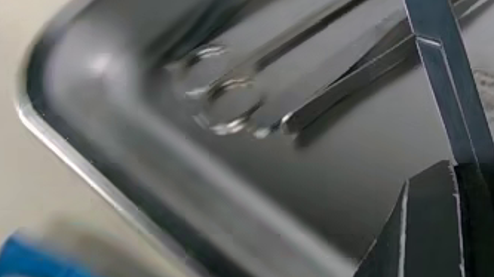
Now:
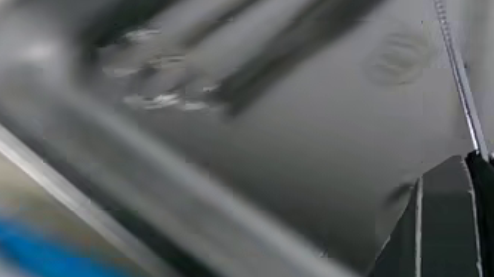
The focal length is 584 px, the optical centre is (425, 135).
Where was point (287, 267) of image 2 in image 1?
out of view
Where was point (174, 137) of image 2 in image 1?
[243, 163]
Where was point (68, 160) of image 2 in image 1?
[137, 183]
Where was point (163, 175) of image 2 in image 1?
[235, 205]
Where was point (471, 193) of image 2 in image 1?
on the gripper
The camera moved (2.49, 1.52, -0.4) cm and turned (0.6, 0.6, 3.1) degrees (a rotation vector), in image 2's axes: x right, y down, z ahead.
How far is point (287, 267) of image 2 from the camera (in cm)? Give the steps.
In image 1: out of view, so can't triangulate
Estimated depth ≈ 17.0 cm
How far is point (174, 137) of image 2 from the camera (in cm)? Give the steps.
In image 1: (243, 163)
Lens distortion: small
Corrected for the turn = (243, 163) rotated by (-0.6, -0.6, -3.1) degrees = (238, 179)
Disparity in x = 238 - 174 = 64 px
Pixels from centre = 238 - 425 = -187 px
Depth = (focal length × move right - pixels from centre × move ahead) / disparity = (584 × 2.49 - (-187) × (-0.4)) / 64 = (1454.16 - 74.8) / 64 = 1379.36 / 64 = 21.6 cm
